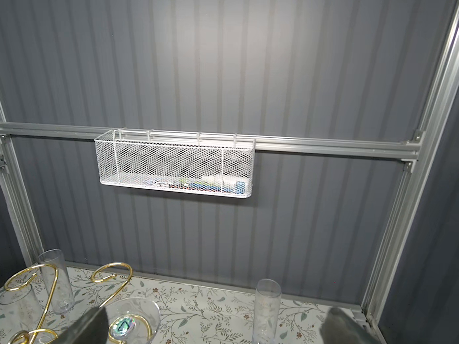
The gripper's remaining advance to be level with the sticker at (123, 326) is 3.1 inches.
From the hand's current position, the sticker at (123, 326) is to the left.
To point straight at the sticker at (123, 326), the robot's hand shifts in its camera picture down.
